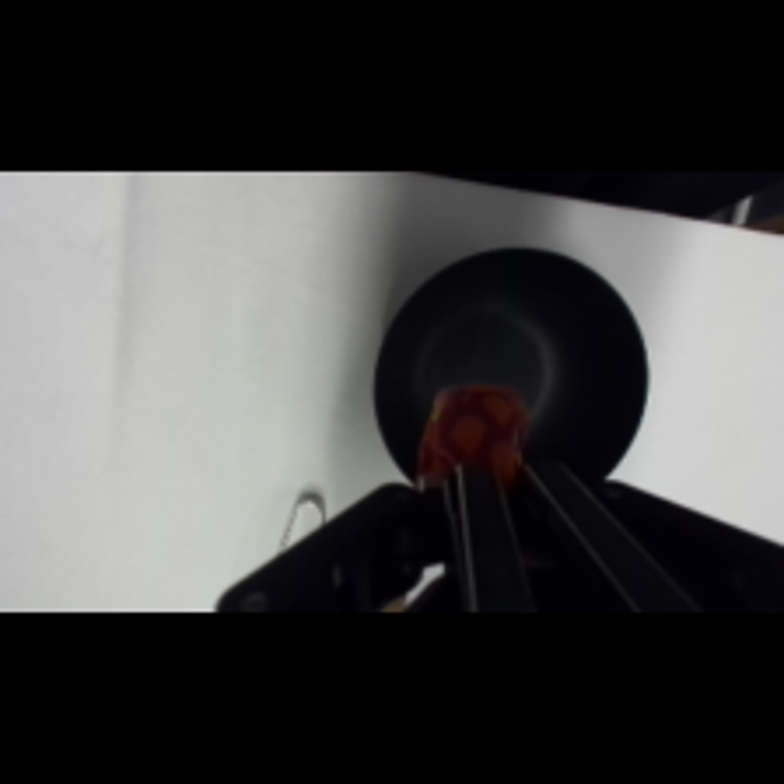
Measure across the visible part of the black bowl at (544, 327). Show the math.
Real size ~ 17.5 cm
Edge pixels: (379, 363), (645, 363)
Size in pixels = 645 - 379 = 266 px
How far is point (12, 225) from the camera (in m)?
0.29
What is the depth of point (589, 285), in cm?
27.0
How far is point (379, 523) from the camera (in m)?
0.10
